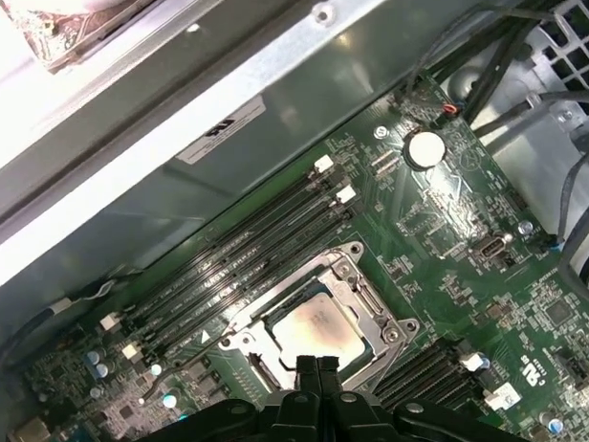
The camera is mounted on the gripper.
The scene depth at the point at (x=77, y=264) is 5.8 inches.
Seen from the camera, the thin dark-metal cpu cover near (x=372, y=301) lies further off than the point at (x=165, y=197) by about 3.1 inches.
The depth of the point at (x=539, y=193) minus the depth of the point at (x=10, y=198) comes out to 6.2 inches.
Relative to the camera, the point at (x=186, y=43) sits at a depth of 2.9 inches.
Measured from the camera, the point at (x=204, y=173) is 5.5 inches away.
